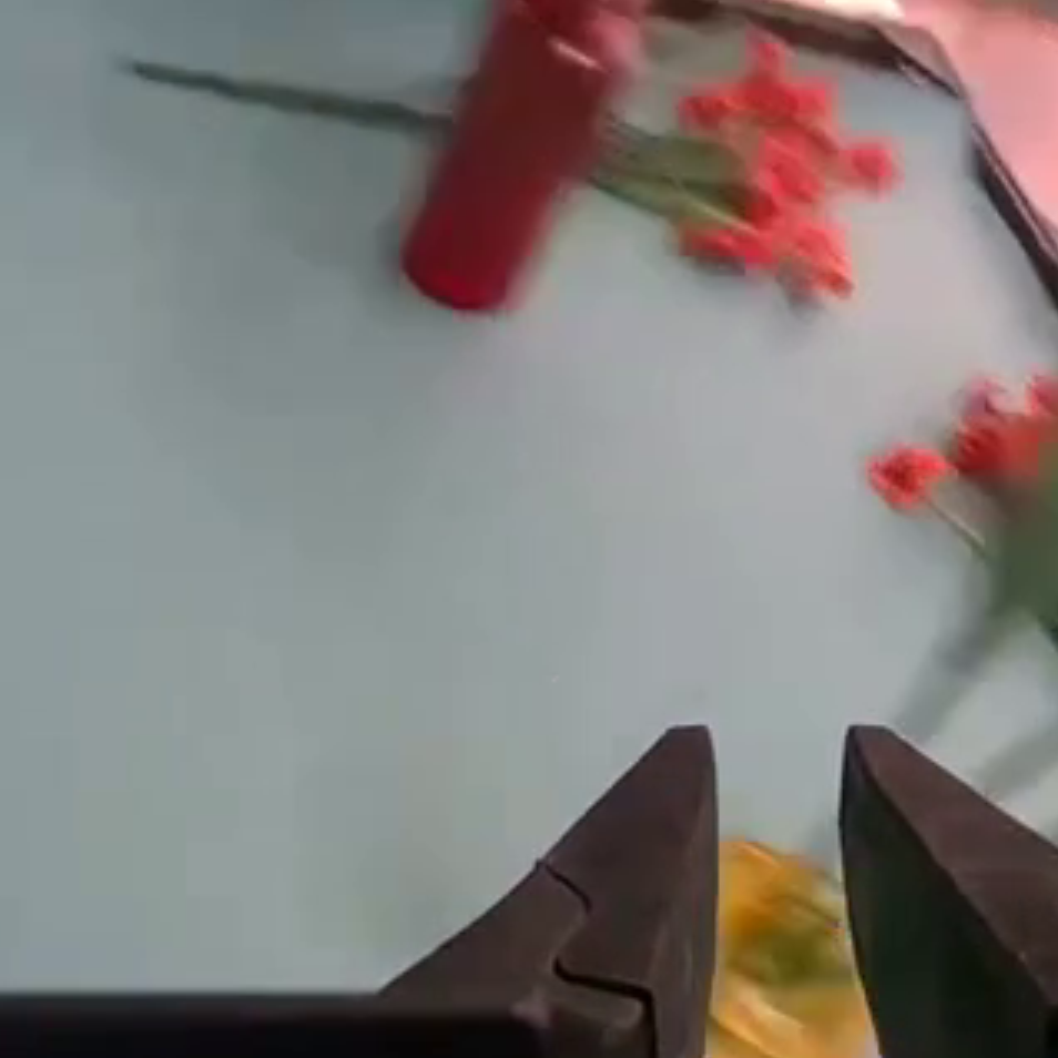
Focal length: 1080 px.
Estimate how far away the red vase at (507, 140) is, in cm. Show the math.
Actual size ≈ 4.5 cm
Edge pixels: (456, 121), (584, 169)
Size in the image = √((584 - 456)² + (169 - 121)²) = 137 px
Distance = focal length · actual size / size in the image = 1080 · 4.5 / 137 = 35.5 cm
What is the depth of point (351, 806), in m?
0.310
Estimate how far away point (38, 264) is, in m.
0.344
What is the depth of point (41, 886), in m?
0.263
